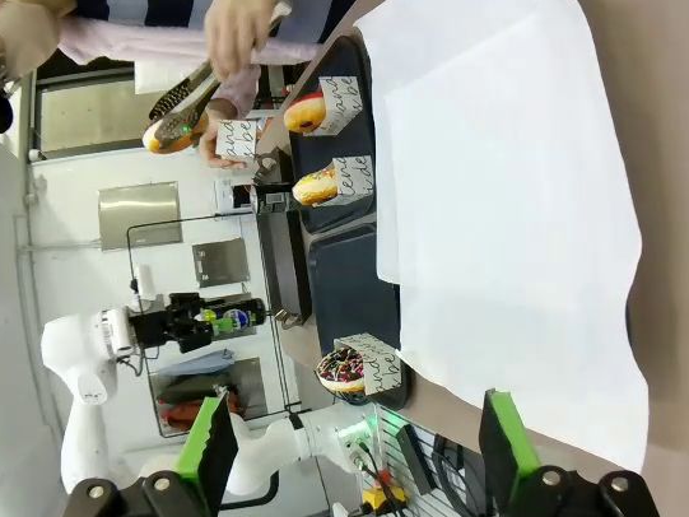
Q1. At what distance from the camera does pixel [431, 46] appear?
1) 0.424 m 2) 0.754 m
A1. 1

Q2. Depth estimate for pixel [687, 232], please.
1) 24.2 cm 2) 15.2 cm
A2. 1

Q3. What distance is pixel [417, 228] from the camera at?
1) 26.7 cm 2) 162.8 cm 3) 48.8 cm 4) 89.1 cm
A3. 3

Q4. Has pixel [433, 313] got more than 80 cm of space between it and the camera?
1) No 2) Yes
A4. 1

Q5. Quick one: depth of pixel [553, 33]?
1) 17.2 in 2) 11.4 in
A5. 2

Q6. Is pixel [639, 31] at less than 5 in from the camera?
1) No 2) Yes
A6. 1

